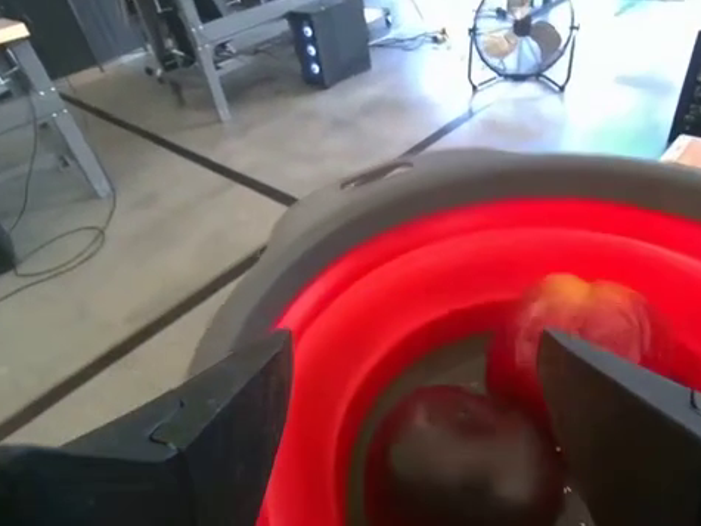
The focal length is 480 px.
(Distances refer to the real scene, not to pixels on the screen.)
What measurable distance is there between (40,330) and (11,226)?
0.935 m

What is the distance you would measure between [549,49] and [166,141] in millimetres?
2329

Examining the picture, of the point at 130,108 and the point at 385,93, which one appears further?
the point at 130,108

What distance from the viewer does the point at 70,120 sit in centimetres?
233.3

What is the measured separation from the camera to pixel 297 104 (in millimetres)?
3143

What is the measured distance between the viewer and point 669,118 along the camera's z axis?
2291 mm

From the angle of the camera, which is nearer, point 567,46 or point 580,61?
point 567,46

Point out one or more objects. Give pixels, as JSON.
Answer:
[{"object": "dark red fruit", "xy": [459, 441]}, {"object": "blurred red-yellow fruit", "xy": [577, 325]}]

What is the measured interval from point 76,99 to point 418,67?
2.692m

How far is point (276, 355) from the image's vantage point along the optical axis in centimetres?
9.1

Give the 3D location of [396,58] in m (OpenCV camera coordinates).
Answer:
(0.345, -1.521, 3.553)

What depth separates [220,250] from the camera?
1.996 metres

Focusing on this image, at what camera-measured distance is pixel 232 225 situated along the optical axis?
2.124 m

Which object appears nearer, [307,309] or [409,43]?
[307,309]

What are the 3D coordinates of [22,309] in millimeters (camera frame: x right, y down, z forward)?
(-1249, 178, 1895)

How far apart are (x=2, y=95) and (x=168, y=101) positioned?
1315 mm

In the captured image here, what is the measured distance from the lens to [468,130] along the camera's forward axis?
8.222 feet

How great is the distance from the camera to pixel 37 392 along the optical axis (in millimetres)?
1550
